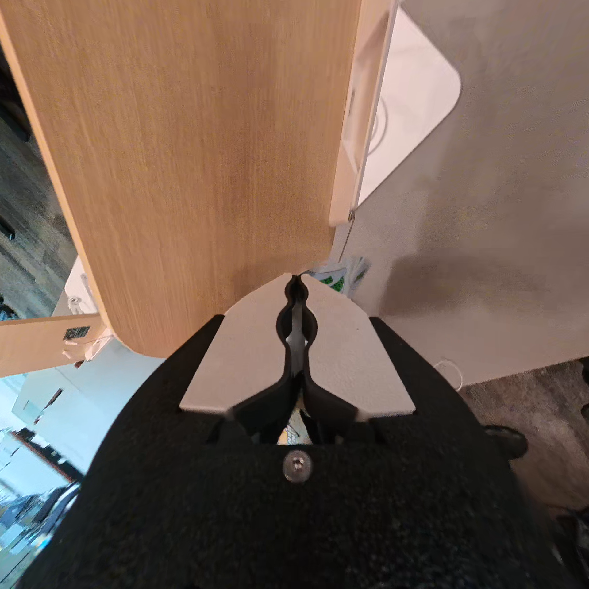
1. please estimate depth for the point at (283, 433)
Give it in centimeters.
12.1cm
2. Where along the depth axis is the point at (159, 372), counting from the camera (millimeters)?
73mm
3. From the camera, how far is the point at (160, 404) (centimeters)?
6.4cm
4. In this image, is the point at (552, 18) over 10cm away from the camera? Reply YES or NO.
YES
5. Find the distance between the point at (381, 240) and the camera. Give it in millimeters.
420mm
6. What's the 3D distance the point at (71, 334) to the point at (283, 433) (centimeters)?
66.7cm
